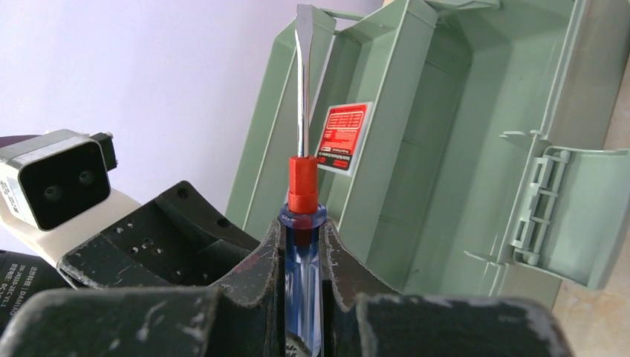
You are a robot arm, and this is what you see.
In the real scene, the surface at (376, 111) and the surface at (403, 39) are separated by 8 centimeters, point to point.
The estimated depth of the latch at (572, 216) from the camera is 21 centimeters.
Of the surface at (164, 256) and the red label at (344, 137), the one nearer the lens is the surface at (164, 256).
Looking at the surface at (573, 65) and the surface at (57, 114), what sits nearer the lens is the surface at (573, 65).
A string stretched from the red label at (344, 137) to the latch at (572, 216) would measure 22 centimeters.
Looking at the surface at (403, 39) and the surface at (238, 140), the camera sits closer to the surface at (403, 39).
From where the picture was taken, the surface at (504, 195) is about 36 centimeters away.
